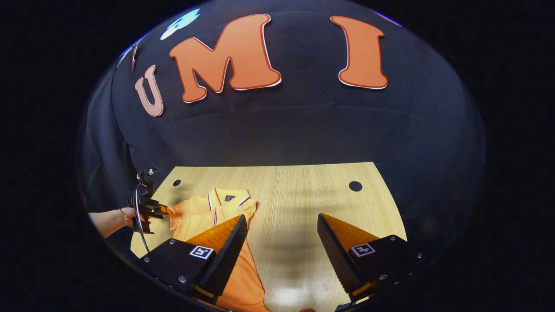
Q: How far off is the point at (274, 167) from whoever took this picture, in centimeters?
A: 64 cm
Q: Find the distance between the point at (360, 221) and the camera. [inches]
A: 13 in
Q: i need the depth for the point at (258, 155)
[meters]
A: 0.59 m
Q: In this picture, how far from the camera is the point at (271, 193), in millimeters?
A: 511 mm
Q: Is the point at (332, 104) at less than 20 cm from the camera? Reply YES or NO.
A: NO
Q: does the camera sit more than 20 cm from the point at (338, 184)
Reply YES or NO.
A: YES
